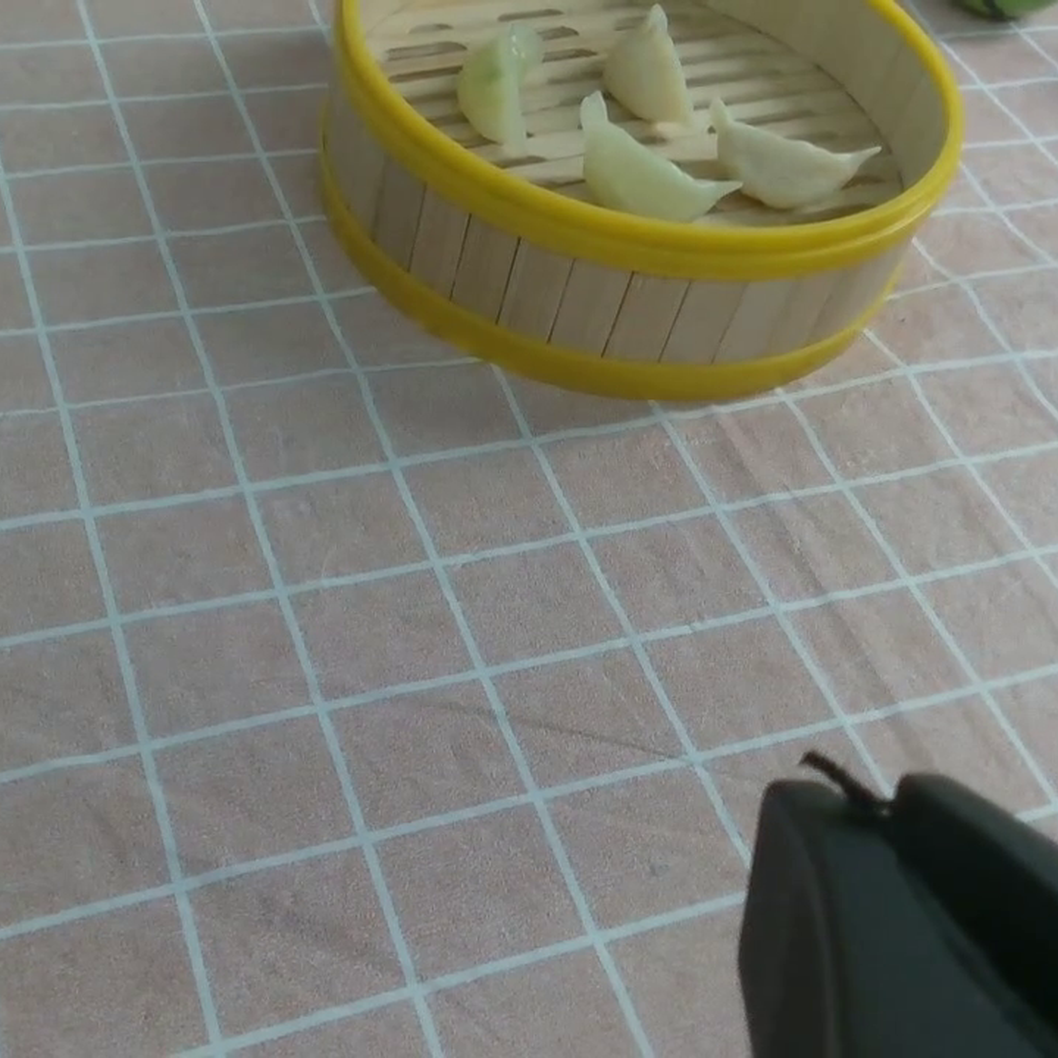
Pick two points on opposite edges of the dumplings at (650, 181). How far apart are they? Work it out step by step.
True size: about 5.1 cm
Edges: (580, 135), (702, 215)
Apparent size = sqrt((702 - 580)^2 + (215 - 135)^2) = 146 px
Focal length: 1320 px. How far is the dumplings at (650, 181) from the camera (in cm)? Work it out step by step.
Depth = focal length * true size / apparent size = 1320 * 5.1 / 146 = 46.1 cm
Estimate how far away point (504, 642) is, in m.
0.397
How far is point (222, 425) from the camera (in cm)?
43.4
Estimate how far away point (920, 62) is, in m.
0.481
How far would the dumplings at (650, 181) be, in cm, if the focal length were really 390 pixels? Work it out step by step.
Depth = focal length * true size / apparent size = 390 * 5.1 / 146 = 13.6 cm
